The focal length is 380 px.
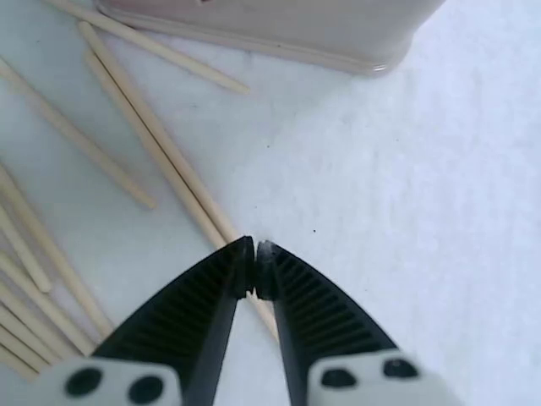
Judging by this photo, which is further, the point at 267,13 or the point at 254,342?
the point at 254,342

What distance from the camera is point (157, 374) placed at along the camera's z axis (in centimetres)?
7.4

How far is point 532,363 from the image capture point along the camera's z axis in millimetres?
174

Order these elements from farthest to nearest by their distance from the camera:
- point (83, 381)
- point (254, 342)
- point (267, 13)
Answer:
point (254, 342)
point (267, 13)
point (83, 381)

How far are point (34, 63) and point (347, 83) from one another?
0.146 m

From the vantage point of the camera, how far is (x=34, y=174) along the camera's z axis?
17.8 cm

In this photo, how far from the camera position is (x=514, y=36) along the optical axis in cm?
17.7

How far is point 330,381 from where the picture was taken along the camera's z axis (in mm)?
75

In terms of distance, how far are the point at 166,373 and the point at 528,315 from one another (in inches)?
6.75

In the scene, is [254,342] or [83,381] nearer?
[83,381]

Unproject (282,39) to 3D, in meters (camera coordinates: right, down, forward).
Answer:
(0.007, -0.068, 0.166)

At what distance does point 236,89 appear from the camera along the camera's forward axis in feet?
0.582

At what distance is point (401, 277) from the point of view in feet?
0.573

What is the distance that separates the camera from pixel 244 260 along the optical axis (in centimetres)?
12.6

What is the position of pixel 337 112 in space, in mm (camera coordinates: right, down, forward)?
(33, -39, 177)

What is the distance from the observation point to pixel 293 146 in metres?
0.177

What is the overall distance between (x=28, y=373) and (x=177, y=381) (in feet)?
0.472

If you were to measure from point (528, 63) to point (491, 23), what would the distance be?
0.082ft

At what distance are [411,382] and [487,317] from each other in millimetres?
125

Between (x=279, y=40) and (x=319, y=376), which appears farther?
(x=279, y=40)

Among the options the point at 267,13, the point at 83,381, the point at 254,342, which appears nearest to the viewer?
the point at 83,381

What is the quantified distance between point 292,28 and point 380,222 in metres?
0.092

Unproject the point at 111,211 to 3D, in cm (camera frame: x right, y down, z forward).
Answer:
(-7.1, 0.6, 17.7)
